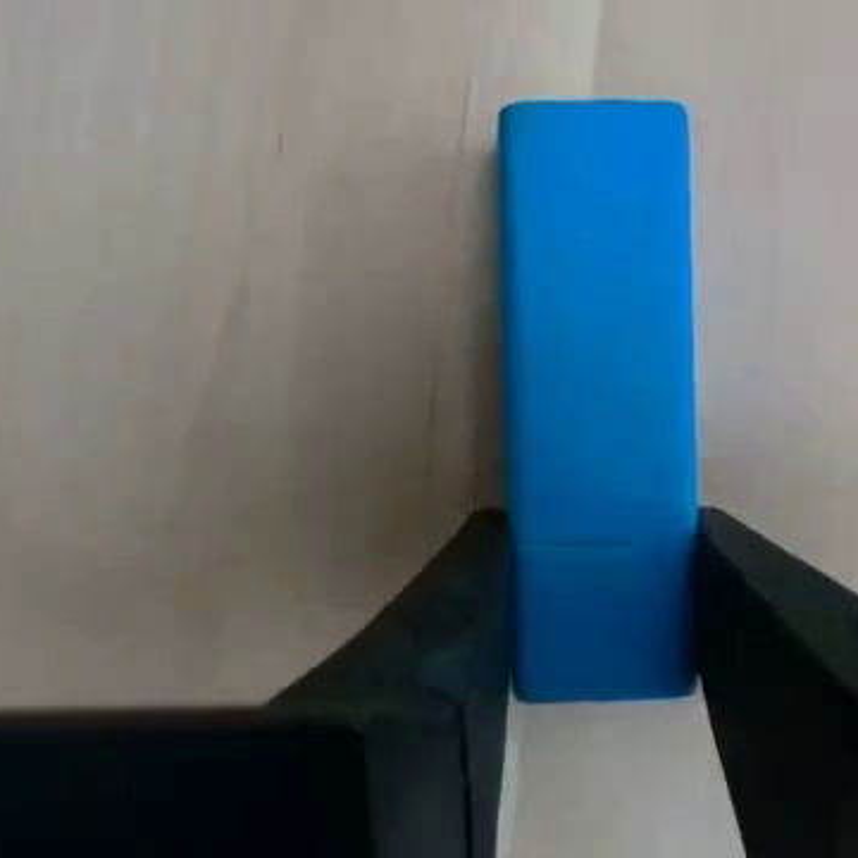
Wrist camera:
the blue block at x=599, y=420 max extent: 3 inches
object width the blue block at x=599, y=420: 1 inch
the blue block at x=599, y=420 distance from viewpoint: 4 inches
